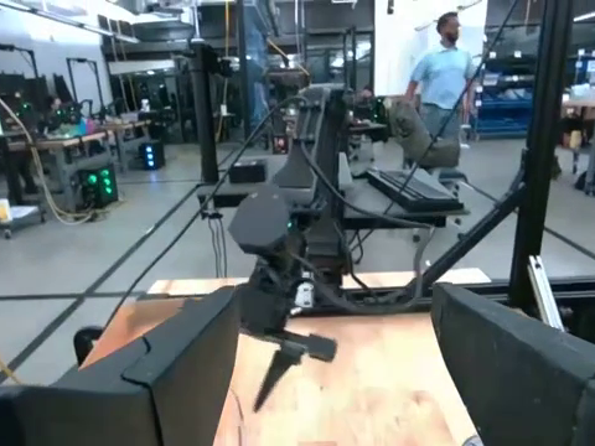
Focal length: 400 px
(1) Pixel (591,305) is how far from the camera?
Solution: 0.74 m
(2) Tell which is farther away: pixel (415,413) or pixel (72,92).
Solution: Pixel (72,92)
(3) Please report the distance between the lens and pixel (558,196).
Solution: 4.16 m
